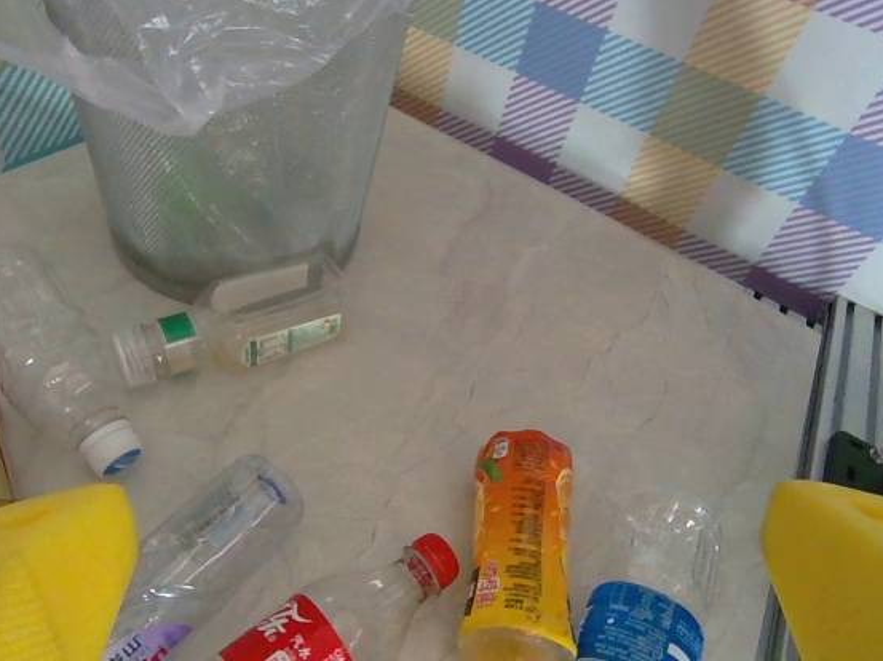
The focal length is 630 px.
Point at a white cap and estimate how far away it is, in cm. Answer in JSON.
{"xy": [112, 446], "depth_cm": 37.2}
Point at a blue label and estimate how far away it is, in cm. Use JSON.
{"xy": [631, 621], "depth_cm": 32.8}
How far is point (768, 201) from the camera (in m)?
0.68
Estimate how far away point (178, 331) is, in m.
0.42
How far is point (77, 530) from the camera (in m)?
0.08
